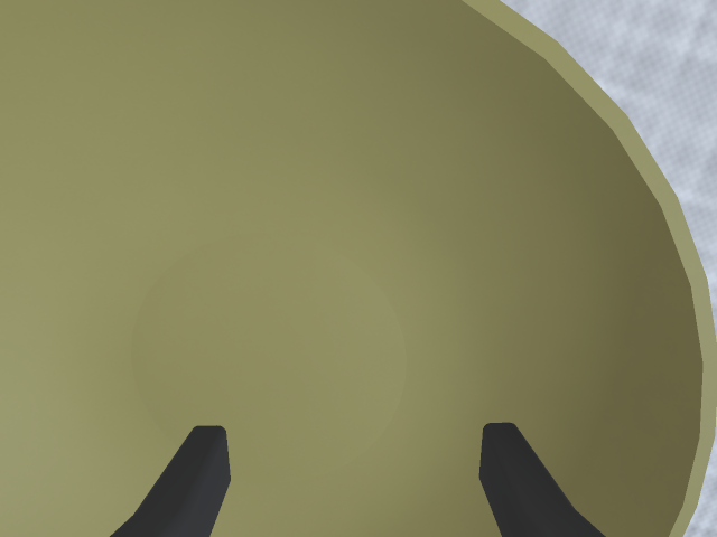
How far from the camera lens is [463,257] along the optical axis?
11.4 centimetres

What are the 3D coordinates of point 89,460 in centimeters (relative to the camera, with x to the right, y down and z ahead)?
(-7.9, 5.6, 13.1)

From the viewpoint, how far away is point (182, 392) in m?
0.131

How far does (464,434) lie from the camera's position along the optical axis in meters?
0.130

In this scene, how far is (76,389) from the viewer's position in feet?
0.419

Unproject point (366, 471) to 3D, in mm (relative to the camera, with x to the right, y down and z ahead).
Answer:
(3, 63, 138)

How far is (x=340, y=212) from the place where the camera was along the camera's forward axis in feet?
0.384

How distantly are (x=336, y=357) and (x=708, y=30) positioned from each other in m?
0.128

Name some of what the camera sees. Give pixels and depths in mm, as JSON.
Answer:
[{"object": "bowl", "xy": [335, 270], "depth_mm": 122}]

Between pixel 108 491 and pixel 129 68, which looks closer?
pixel 129 68

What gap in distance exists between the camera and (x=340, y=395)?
0.433 feet

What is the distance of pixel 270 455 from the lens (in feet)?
0.450

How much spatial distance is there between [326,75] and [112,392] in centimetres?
10.8

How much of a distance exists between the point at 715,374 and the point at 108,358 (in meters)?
0.146

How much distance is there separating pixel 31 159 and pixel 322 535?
0.429 feet

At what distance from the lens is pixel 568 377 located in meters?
0.110

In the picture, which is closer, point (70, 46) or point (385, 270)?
point (70, 46)

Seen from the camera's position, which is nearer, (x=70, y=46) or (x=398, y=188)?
(x=70, y=46)
